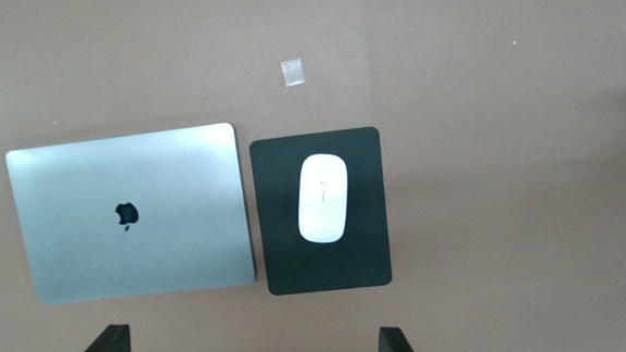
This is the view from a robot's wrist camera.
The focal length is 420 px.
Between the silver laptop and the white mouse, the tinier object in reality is the white mouse.
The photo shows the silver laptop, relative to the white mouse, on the left.
